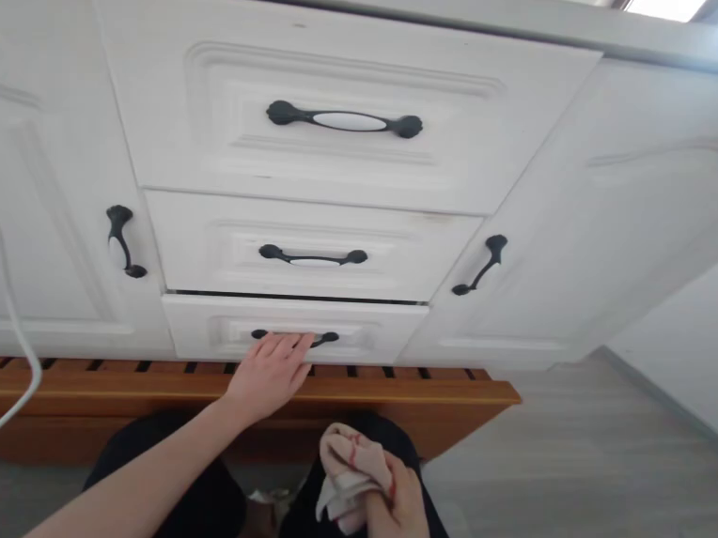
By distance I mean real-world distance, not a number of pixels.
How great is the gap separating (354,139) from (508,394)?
736 millimetres

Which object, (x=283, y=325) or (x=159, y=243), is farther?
(x=283, y=325)

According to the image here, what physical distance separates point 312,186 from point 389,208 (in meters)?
0.097

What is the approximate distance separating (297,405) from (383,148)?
655 millimetres

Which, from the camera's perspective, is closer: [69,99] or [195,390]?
[69,99]

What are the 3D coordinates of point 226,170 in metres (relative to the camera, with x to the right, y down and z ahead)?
(-0.131, -0.130, 0.261)

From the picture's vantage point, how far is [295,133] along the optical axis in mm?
238

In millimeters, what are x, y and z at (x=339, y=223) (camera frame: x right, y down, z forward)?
(-24, -72, 344)

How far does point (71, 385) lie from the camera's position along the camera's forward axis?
0.478m

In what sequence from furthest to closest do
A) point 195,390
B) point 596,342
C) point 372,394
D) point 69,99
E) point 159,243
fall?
point 596,342 > point 372,394 > point 195,390 > point 159,243 > point 69,99

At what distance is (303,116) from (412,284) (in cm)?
33.2

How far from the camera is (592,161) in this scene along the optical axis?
1.132 feet

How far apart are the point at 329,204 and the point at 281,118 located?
124 mm

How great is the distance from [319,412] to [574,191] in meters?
0.673

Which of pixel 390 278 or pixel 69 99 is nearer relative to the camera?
pixel 69 99

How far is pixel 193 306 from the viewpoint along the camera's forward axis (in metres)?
0.421

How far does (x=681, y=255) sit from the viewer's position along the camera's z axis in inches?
21.02

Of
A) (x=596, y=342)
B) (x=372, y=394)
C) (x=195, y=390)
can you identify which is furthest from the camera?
(x=596, y=342)

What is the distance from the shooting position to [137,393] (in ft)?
1.631

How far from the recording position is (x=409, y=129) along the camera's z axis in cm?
24.8

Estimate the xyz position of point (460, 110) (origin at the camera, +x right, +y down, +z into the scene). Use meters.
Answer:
(0.089, -0.187, 0.254)

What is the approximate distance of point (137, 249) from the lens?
1.088 ft

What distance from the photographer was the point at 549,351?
730mm
